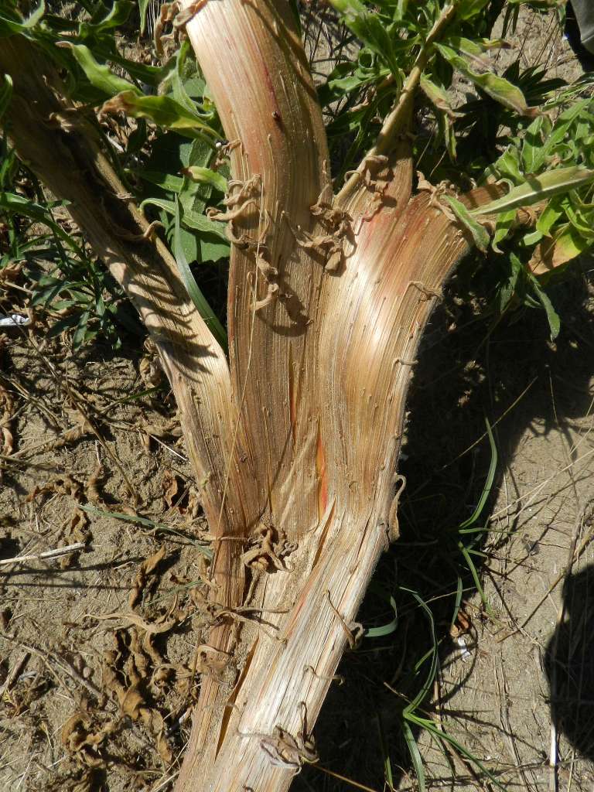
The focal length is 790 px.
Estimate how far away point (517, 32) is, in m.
0.47
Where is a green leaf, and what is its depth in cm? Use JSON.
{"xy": [194, 286], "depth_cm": 34.1}
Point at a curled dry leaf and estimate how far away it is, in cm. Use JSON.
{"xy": [134, 704], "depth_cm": 37.7}
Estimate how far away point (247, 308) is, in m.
0.33
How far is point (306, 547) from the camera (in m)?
0.36
